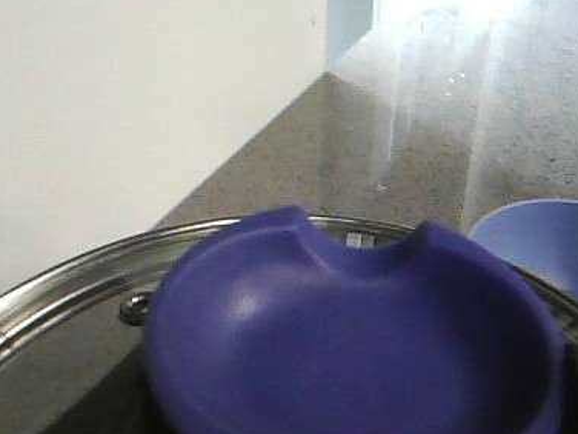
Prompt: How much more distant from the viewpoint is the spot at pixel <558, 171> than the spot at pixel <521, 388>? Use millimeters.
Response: 541

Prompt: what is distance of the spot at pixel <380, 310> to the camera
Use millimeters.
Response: 119

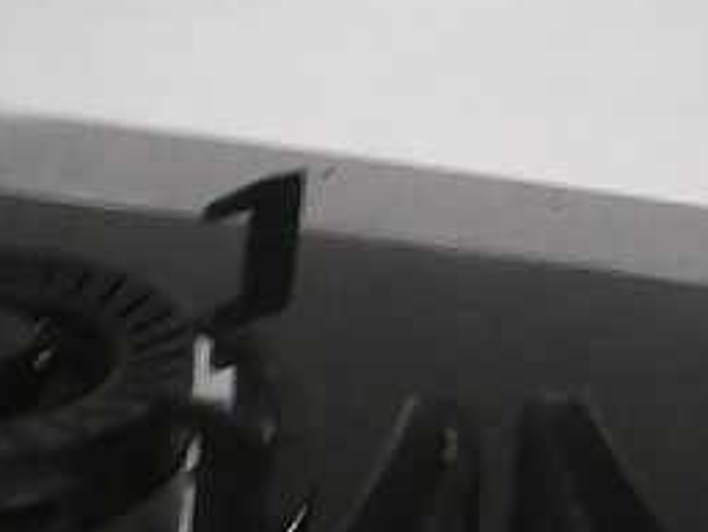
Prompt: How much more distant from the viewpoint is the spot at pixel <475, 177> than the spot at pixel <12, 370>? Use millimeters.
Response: 259

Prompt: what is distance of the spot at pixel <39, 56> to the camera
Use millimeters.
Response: 601

